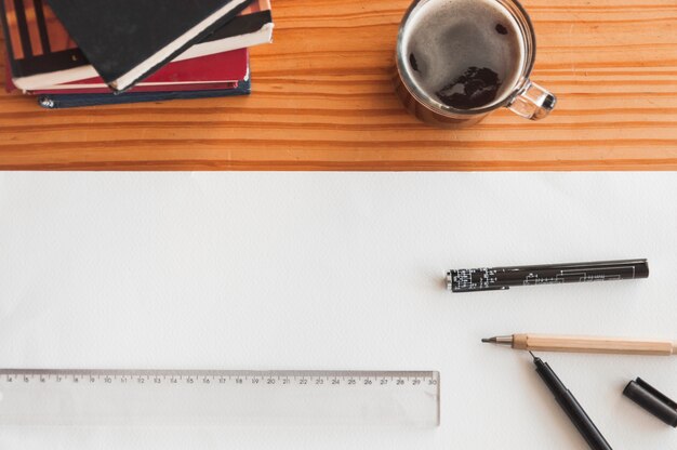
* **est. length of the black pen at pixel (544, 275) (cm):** 12.4
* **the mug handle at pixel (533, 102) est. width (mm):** 28
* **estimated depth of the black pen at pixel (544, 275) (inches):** 26.2
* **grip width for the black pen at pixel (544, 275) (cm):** 1.2
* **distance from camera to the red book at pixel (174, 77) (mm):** 640
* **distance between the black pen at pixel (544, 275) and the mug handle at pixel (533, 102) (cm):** 10.8
